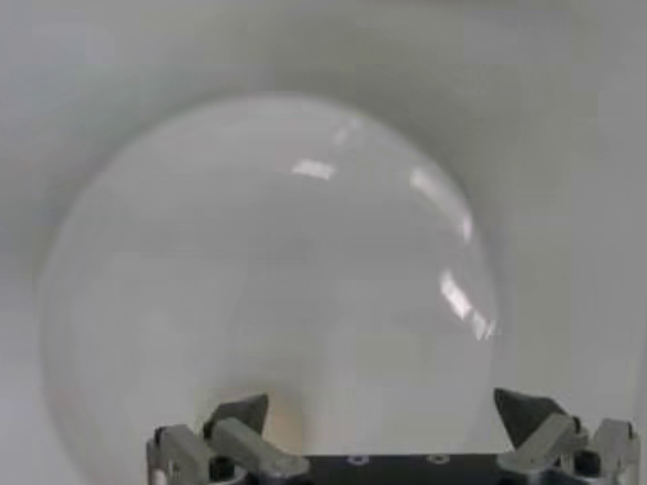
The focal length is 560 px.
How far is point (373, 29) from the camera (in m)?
0.40
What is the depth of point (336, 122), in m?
0.38
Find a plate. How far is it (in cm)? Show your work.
Location: (270, 275)
Opposite edges: (41, 336), (482, 246)
Size in pixels = sqrt((482 - 41)^2 + (336 - 246)^2) = 450 px
Actual size: about 30.1 cm
Depth = focal length * actual size / size in pixels = 560 * 30.1 / 450 = 37.5 cm
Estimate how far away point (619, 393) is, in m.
0.50
